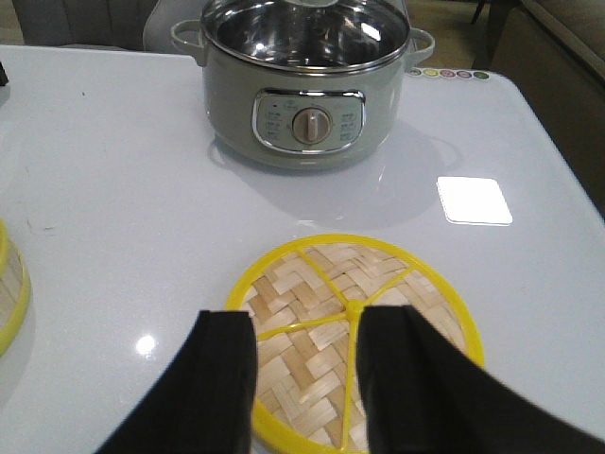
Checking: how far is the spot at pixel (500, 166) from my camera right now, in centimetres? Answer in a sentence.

In this image, the depth of the spot at pixel (500, 166) is roughly 59.9cm.

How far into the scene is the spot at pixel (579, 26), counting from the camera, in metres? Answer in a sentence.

The camera sees the spot at pixel (579, 26) at a depth of 1.182m.

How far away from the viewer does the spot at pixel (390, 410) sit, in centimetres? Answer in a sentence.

The depth of the spot at pixel (390, 410) is 8.1cm.

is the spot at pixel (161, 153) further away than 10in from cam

Yes.

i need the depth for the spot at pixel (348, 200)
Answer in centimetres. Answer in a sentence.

From where the picture was taken, the spot at pixel (348, 200) is about 53.5cm away.

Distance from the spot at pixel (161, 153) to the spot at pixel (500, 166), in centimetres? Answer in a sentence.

The segment joining the spot at pixel (500, 166) and the spot at pixel (161, 153) has a length of 42.8cm.

